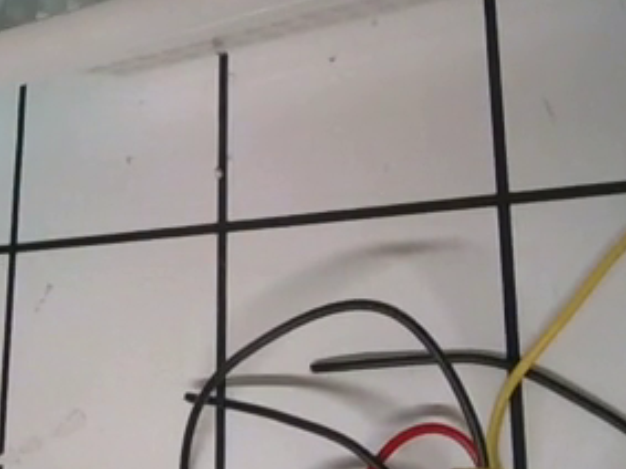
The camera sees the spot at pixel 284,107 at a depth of 315 millimetres.
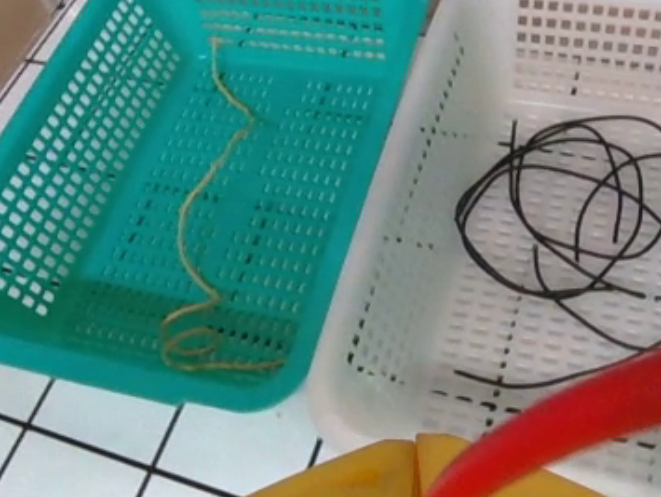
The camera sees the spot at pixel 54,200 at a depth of 546 millimetres.
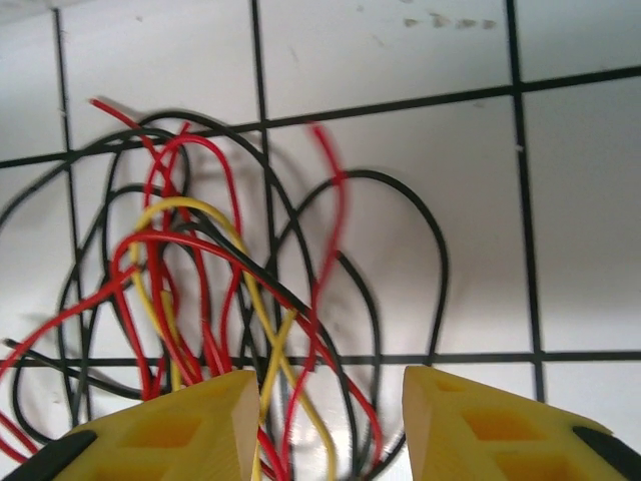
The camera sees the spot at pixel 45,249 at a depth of 192 millimetres.
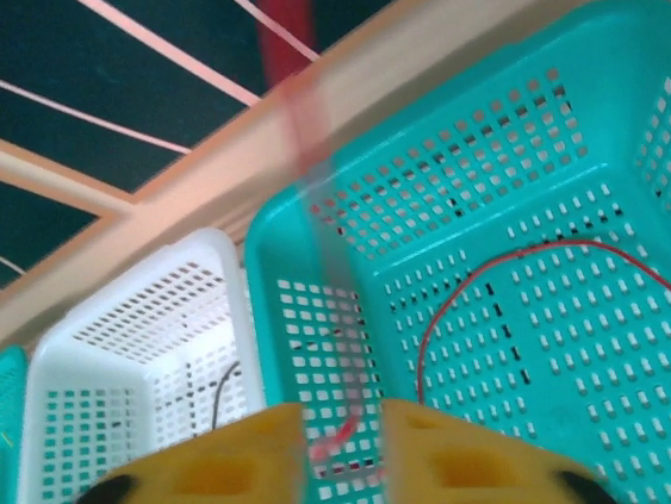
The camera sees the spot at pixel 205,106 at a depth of 334 millimetres.
